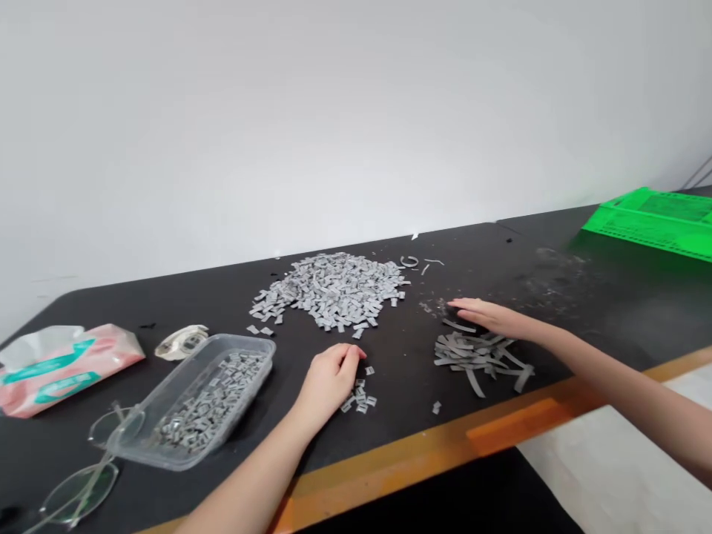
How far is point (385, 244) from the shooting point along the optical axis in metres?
0.672

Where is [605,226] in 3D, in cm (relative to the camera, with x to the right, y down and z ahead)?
(75.6, -16.1, 65.2)

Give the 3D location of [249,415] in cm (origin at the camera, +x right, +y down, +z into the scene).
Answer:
(-14.5, 26.8, 32.9)

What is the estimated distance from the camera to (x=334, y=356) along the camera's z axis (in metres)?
0.319

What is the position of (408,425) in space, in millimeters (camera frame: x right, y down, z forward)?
(66, 262, 287)

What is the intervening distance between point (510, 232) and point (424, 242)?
0.934 ft

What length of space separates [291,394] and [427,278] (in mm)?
381

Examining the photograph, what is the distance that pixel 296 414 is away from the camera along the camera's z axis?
0.275 metres

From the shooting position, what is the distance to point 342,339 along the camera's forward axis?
412 mm

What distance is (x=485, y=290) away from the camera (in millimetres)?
474

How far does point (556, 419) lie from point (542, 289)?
308 millimetres

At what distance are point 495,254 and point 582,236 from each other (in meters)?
0.363

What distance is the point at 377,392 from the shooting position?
1.063 feet

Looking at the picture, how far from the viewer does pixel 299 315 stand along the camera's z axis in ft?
1.537

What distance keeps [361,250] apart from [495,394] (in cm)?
48.4

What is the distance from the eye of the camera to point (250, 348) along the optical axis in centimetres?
38.9

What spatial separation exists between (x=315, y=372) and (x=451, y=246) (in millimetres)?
533

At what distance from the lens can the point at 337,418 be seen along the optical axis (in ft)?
0.988
